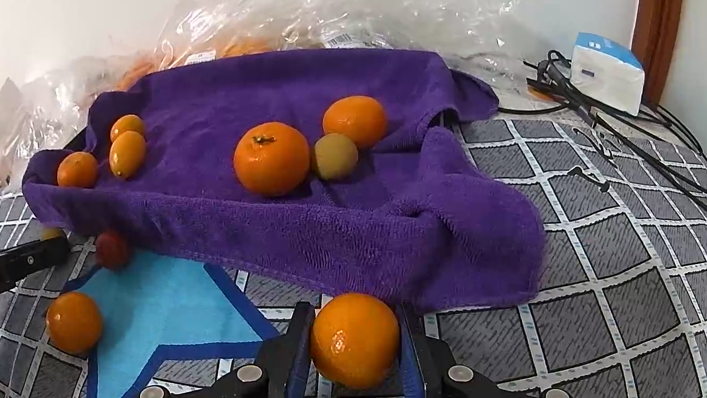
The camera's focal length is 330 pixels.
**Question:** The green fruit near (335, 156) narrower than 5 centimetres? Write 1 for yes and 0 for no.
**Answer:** 1

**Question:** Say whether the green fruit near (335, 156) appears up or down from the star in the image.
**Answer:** up

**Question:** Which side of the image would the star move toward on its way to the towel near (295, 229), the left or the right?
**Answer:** right

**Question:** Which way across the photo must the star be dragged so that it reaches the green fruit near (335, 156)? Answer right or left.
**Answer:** right

